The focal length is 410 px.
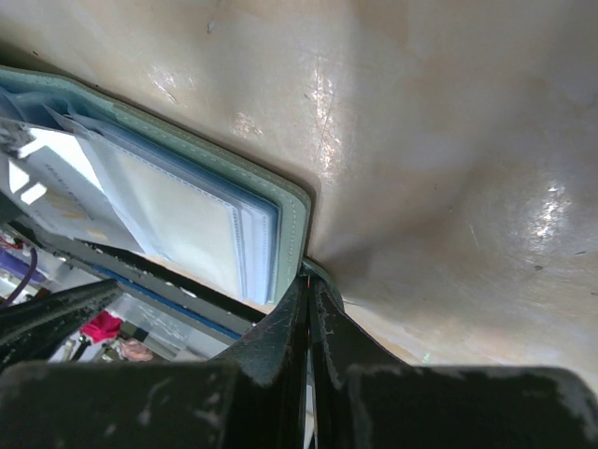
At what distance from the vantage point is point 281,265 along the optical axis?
0.442 ft

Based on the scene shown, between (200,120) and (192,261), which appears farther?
(192,261)

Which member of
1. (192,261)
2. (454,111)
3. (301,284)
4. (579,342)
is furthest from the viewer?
(192,261)

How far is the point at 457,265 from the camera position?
97 mm

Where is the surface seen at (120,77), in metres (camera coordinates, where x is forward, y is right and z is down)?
(0.101, -0.044, -0.036)

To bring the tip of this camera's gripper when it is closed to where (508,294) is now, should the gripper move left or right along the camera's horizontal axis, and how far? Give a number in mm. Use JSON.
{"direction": "right", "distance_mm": 47}

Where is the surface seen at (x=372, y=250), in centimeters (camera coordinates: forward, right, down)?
(11.1, 2.0, 0.7)

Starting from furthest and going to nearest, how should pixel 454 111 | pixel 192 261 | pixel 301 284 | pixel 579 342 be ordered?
pixel 192 261 > pixel 301 284 > pixel 579 342 > pixel 454 111

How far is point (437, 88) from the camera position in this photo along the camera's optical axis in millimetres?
60

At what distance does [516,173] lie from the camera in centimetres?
6.5

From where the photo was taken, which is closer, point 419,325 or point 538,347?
point 538,347

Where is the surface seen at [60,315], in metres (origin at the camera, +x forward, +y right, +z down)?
(0.161, -0.093, 0.035)

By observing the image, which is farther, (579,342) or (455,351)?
(455,351)

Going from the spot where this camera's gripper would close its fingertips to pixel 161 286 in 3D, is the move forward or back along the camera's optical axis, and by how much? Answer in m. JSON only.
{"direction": "forward", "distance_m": 0.172}

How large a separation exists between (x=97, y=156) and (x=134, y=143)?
2.1cm

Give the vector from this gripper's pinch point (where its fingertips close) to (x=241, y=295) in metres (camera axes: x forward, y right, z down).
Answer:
(0.025, -0.028, 0.009)

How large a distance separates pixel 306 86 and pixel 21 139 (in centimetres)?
10.7

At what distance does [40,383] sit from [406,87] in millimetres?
59

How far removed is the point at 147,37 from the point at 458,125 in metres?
0.06

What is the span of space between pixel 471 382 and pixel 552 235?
0.177 ft

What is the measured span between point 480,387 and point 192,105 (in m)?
0.09

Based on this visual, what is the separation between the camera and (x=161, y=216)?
0.451 ft

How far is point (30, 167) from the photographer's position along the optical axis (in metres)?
0.15

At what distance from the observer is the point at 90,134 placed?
11.4 centimetres

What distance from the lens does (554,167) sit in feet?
0.20

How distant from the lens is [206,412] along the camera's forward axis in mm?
31

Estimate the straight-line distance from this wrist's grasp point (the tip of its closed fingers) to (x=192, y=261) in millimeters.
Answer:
49
